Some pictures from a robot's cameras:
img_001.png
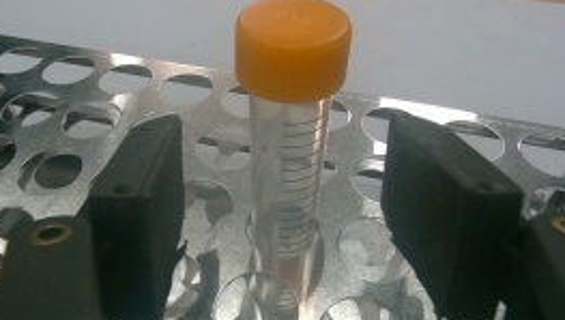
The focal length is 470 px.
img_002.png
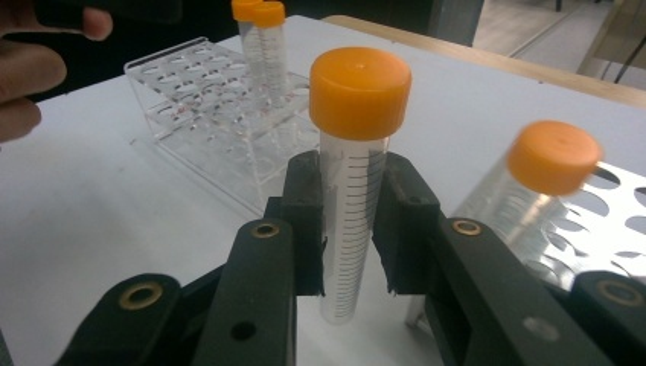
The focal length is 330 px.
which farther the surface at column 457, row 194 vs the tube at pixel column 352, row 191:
surface at column 457, row 194
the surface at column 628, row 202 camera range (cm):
23.2
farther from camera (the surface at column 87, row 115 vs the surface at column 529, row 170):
surface at column 87, row 115
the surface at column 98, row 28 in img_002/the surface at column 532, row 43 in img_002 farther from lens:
surface at column 532, row 43 in img_002
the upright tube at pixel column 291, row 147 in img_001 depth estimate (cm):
9.4
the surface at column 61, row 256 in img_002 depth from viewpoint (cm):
21.9
